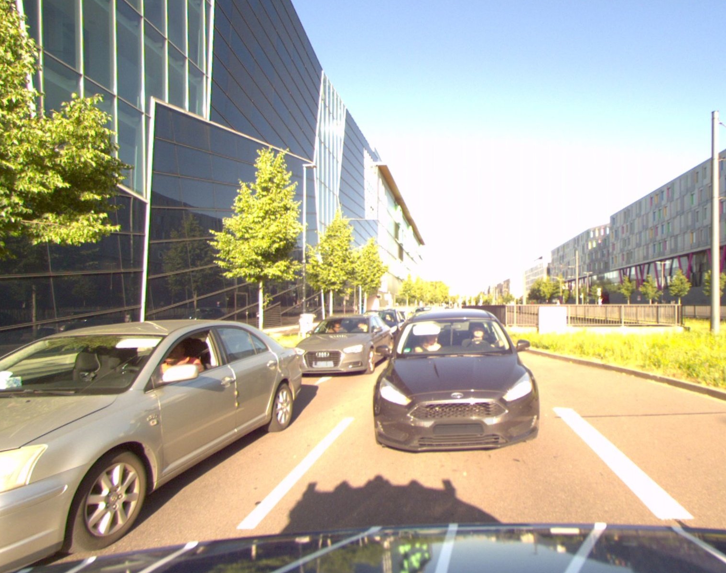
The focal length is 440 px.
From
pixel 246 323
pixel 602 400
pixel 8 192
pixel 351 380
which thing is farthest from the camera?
pixel 246 323

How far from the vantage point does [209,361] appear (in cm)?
557

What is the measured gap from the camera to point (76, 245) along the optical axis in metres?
8.49

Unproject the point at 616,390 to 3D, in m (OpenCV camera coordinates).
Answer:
(4.75, 1.95, 7.24)

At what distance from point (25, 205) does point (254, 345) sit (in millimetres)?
5913

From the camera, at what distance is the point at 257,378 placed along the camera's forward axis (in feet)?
17.4

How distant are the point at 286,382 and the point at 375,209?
198 feet

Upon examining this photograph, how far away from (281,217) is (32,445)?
1509 cm

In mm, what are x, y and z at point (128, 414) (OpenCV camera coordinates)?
(-1643, 952, 3590)

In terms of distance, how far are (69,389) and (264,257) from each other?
13.5m

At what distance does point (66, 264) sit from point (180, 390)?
13897 mm

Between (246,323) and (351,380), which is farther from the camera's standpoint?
(246,323)

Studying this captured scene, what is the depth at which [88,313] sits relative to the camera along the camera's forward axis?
1623 centimetres

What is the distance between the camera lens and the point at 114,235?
882 centimetres

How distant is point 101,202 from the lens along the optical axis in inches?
355

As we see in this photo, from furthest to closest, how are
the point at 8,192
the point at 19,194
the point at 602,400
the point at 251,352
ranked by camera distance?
1. the point at 8,192
2. the point at 19,194
3. the point at 602,400
4. the point at 251,352

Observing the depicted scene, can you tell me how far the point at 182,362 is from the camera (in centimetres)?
485

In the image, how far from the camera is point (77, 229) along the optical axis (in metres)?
8.74

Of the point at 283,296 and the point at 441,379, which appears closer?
the point at 441,379

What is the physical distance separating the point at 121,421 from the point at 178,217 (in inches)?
738

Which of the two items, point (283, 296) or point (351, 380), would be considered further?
point (283, 296)

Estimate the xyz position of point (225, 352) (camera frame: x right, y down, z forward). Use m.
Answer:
(-1.41, 0.73, 5.14)

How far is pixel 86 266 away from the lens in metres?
16.2
